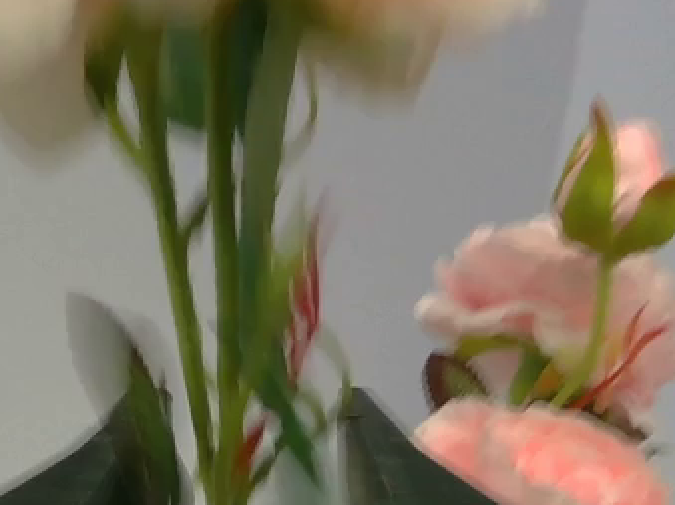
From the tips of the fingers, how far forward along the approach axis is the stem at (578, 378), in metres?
0.037 m
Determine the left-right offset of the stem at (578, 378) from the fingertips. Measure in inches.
3.3 in right
